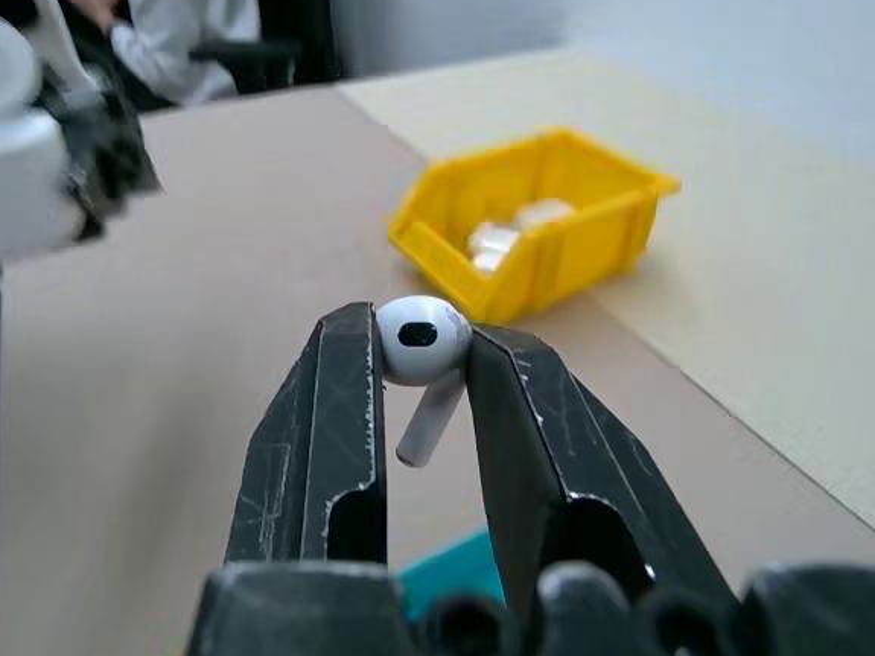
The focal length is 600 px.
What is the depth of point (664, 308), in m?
0.407
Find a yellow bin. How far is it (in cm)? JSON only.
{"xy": [559, 257], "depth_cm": 37.6}
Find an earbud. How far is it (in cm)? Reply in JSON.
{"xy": [426, 337], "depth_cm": 9.7}
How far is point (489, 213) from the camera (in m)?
0.473
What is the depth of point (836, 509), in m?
0.285
